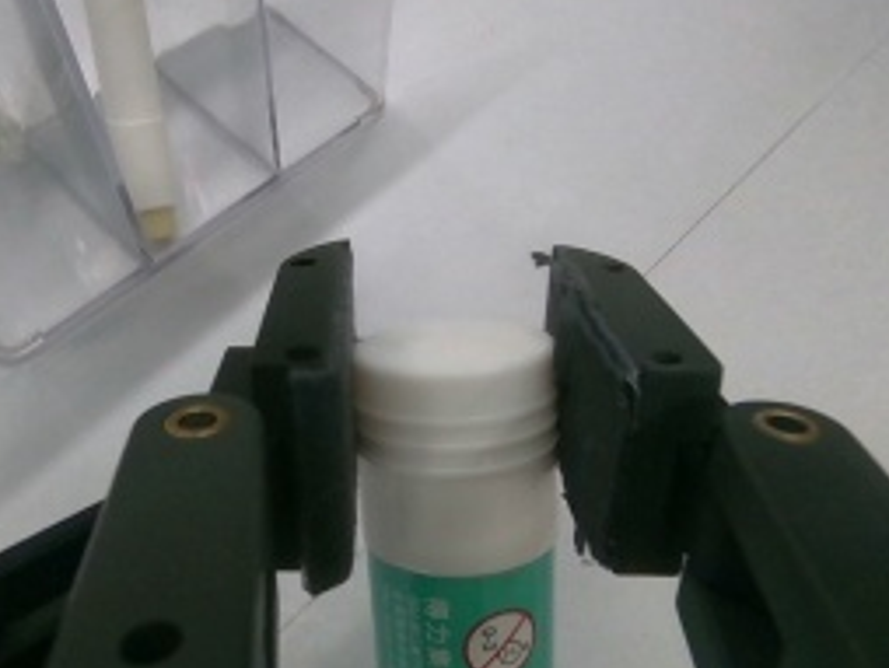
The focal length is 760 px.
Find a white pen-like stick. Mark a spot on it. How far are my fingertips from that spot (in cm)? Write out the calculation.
Where the fingertips would meet: at (432, 348), depth ≈ 10.8 cm
White pen-like stick: at (145, 173), depth ≈ 16.4 cm
Forward = object depth − fingertip depth = 16.4 − 10.8 = 5.6 cm
Right of the fingertips ≈ -6.0 cm
Down from the fingertips ≈ -4.0 cm
Straight-line distance = √(forward² + right² + down²) = √(5.6² + (-6.0)² + (-4.0)²) = 9.1 cm
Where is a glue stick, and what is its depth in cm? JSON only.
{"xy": [456, 491], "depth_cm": 9.1}
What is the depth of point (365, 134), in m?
0.211
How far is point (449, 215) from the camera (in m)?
0.201
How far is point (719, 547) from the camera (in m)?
0.076
